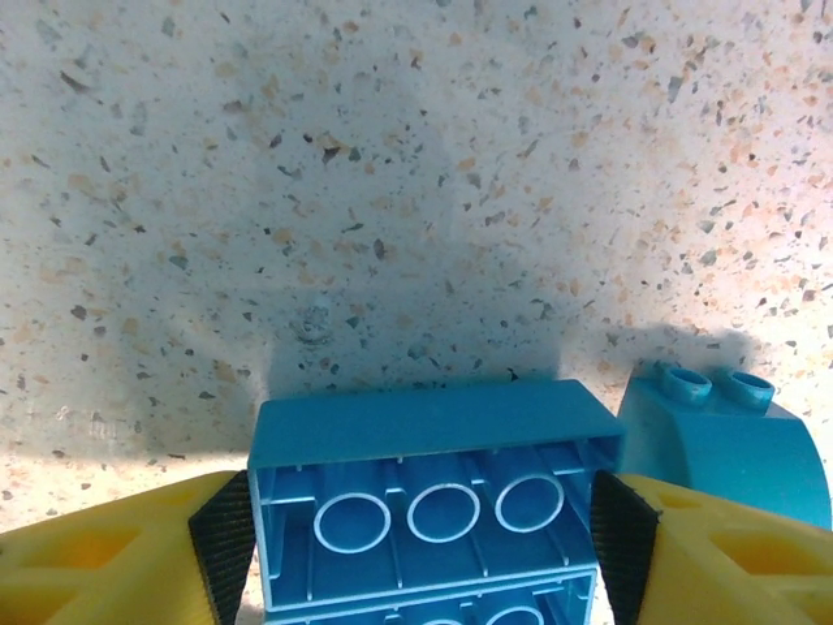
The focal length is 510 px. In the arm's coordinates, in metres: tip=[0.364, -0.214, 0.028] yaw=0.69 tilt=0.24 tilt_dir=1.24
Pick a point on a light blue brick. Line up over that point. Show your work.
Light blue brick: at (430, 521)
Spot straight below the gripper: (423, 498)
Offset right in the picture ≈ 0.001 m
Offset up in the picture ≈ -0.001 m
Picture right, in the arm's axes = (cos(yaw), sin(yaw)) = (cos(0.69), sin(0.69)) = (0.771, 0.637)
Picture up, in the arm's axes = (-sin(yaw), cos(yaw)) = (-0.637, 0.771)
Move = offset right × picture right + offset up × picture up = 0.001 × (0.771, 0.637) + (-0.001) × (-0.637, 0.771) = (0.001, 0.000) m
Goal = tip + move = (0.364, -0.214) + (0.001, 0.000) = (0.365, -0.214) m
Length of the move = √(0.001² + 0.000²) = 0.001 m
Lined up already (within 0.02 m)? 0.001 < 0.02, so yes
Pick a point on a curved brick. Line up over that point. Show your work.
Curved brick: at (724, 435)
Spot straight below the gripper: (423, 498)
Offset right in the picture ≈ 0.059 m
Offset up in the picture ≈ 0.007 m
Picture right, in the arm's axes = (cos(yaw), sin(yaw)) = (cos(0.69), sin(0.69)) = (0.771, 0.637)
Picture up, in the arm's axes = (-sin(yaw), cos(yaw)) = (-0.637, 0.771)
Move = offset right × picture right + offset up × picture up = 0.059 × (0.771, 0.637) + 0.007 × (-0.637, 0.771) = (0.041, 0.043) m
Goal = tip + move = (0.364, -0.214) + (0.041, 0.043) = (0.405, -0.171) m
Length of the move = √(0.041² + 0.043²) = 0.059 m
Lined up already (within 0.02 m)? 0.059 ≥ 0.02, so no
